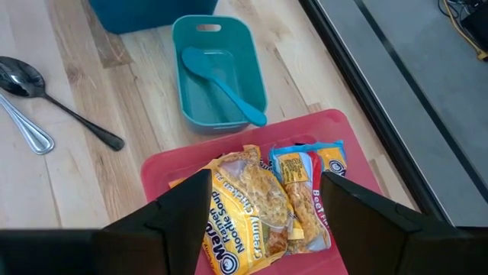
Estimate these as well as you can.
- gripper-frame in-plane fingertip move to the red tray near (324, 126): right: 10cm and down: 5cm
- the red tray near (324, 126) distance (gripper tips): 25cm
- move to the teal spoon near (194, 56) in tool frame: left: 8cm, up: 4cm and forward: 28cm
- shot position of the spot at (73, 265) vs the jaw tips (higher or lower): lower
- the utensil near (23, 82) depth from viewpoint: 28cm
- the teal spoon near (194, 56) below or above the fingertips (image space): above
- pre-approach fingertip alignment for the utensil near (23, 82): left: 27cm and up: 2cm
